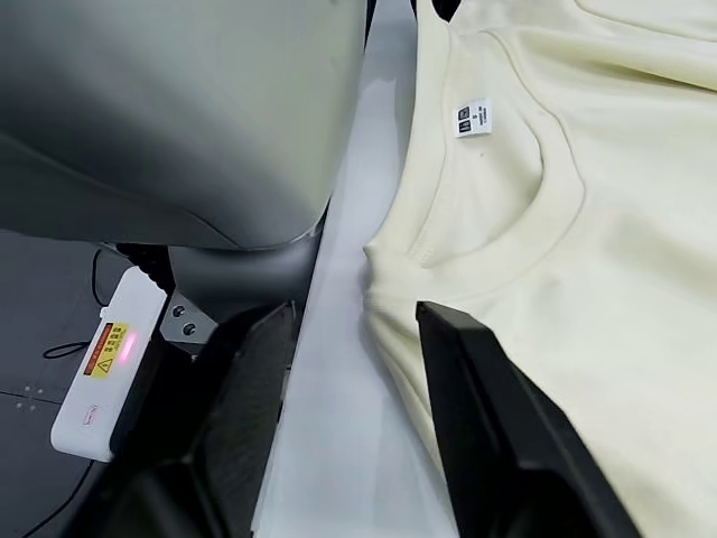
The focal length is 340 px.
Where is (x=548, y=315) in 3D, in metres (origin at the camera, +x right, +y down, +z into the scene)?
(0.079, 0.011, 0.141)

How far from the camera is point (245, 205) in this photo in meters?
0.109

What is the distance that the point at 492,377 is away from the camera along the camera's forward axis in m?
0.064

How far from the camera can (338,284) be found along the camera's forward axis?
6.31 inches

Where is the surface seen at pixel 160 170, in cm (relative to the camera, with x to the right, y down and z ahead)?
(-4.9, -2.9, 8.5)

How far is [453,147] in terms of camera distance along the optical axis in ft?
0.616

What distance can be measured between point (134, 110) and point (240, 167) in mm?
28

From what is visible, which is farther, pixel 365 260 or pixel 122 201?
pixel 365 260

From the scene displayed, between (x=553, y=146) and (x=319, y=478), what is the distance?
0.192 metres

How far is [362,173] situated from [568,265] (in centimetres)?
11.0

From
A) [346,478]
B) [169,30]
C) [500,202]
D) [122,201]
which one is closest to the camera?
[169,30]

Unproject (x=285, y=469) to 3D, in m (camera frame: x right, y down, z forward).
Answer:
(-0.027, 0.068, 0.129)

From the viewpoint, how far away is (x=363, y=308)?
0.152 metres

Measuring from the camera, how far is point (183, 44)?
0.238ft

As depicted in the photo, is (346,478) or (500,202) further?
(500,202)

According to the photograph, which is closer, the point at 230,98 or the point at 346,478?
the point at 230,98

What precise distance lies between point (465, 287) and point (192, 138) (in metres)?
0.115

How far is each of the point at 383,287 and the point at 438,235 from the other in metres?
0.039

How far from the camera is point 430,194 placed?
17.0 centimetres

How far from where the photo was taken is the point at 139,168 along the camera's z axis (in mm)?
82

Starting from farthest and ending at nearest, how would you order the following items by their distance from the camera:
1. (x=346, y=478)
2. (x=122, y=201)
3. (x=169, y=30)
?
(x=346, y=478), (x=122, y=201), (x=169, y=30)

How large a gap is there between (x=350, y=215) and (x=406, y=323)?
6.9 centimetres

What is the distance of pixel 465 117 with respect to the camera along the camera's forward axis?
7.74 inches
